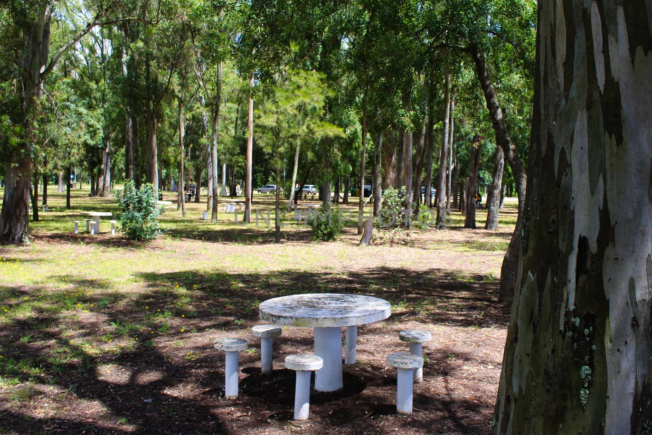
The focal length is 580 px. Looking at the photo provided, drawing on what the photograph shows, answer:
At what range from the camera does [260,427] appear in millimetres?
4298

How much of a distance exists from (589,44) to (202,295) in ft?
27.0

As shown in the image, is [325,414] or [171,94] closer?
[325,414]

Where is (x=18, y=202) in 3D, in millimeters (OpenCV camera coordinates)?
(-8035, -392, 15452)

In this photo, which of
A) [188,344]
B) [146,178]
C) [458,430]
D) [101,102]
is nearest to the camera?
[458,430]

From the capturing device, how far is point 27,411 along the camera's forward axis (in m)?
4.58

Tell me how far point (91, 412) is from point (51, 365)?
147 cm

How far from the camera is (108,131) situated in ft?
137

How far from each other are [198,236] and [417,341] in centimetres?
1471

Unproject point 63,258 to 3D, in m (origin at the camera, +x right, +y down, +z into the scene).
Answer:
(-5.94, 0.92, 13.39)

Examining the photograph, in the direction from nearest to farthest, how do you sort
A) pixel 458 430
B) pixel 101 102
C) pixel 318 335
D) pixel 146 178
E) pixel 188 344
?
pixel 458 430 < pixel 318 335 < pixel 188 344 < pixel 146 178 < pixel 101 102

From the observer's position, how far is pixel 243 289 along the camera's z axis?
997cm

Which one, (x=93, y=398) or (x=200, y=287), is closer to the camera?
(x=93, y=398)

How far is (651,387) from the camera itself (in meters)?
1.54

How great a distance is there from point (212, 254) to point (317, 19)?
692cm

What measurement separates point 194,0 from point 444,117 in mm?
9396

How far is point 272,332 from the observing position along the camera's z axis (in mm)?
5449

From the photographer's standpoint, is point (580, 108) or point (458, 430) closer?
point (580, 108)

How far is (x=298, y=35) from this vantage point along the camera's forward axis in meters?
9.97

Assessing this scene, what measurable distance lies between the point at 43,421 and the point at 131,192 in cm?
1277

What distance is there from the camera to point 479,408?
459 centimetres

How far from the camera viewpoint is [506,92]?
1597cm

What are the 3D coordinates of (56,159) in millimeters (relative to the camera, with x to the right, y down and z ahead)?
(-6964, -1504, 15246)
